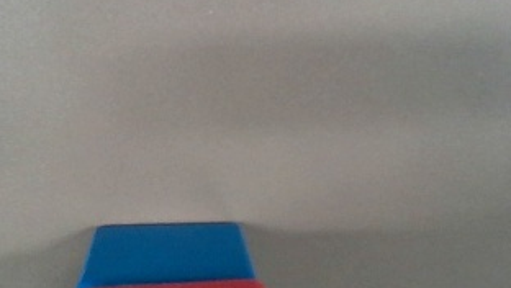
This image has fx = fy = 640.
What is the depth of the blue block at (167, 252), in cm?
20.3
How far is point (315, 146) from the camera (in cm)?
22.3
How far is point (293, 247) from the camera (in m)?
0.23
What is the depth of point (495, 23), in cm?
21.9
